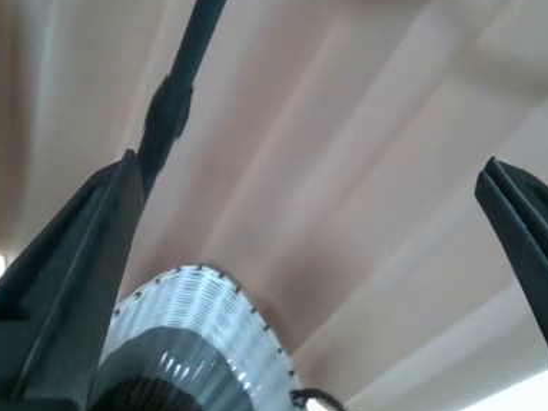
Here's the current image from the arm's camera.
closer to viewer the surface at (389, 35) vs the surface at (2, 185): The surface at (389, 35).
closer to viewer the surface at (253, 145) vs the surface at (377, 72): The surface at (377, 72).
closer to viewer the surface at (136, 72) vs the surface at (375, 36): The surface at (375, 36).
distance from camera to the surface at (140, 12): 0.550 m.
point-to-point distance the surface at (377, 72)–the surface at (389, 35): 0.047 m.
the surface at (136, 72) ↔ the surface at (253, 145) distance: 0.185 m.
